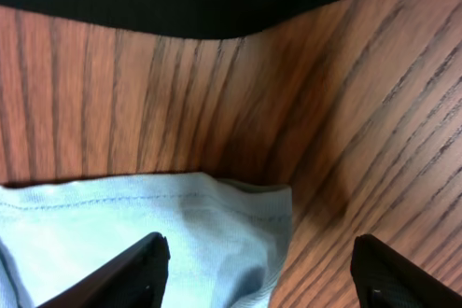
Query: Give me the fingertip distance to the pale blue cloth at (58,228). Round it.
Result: 3 in in a straight line.
